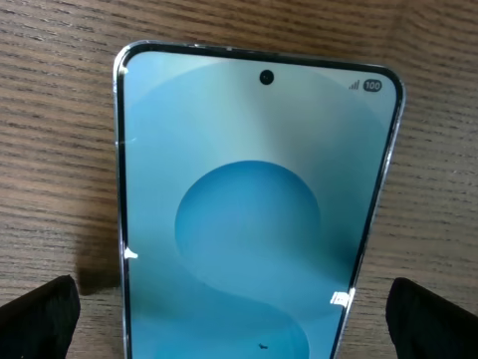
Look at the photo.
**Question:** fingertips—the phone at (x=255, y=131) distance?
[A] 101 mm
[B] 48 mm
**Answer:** [B] 48 mm

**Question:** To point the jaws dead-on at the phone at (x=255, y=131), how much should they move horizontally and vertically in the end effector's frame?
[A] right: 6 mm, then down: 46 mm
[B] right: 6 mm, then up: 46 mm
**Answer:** [B] right: 6 mm, then up: 46 mm

